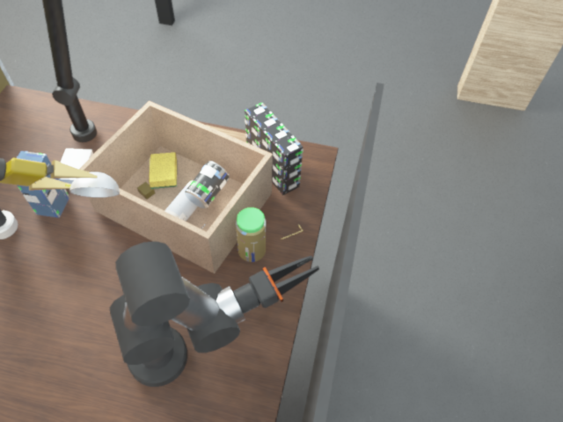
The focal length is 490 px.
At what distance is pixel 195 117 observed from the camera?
285.9 cm

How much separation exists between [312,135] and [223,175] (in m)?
1.579

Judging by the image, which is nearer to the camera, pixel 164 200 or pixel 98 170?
pixel 98 170

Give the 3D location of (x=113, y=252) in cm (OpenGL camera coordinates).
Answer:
(-44.6, -11.0, -128.7)

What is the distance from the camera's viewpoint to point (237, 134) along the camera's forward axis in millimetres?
1546

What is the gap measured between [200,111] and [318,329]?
148.9 centimetres

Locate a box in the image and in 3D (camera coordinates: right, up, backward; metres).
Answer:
(277, 144), at (-0.011, 0.176, -1.289)

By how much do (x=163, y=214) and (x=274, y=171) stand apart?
365 millimetres

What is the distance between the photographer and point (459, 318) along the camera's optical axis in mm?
2177

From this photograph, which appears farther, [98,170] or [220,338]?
[98,170]

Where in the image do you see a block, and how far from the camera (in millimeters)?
[146,190], 1376 millimeters

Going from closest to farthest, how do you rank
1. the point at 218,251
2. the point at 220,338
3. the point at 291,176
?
the point at 220,338
the point at 218,251
the point at 291,176

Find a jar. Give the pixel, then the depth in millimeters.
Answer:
(251, 234), 1171 millimeters

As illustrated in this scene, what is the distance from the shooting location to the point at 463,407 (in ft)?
6.424

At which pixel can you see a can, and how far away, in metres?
(207, 185), 1.268 metres

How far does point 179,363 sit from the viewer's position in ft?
3.571

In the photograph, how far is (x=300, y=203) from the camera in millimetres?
1397

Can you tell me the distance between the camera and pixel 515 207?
2540 millimetres

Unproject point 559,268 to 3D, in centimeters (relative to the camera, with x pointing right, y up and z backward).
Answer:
(131.7, -27.3, -233.9)

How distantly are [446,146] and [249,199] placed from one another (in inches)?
73.05

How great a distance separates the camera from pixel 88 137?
4.908ft
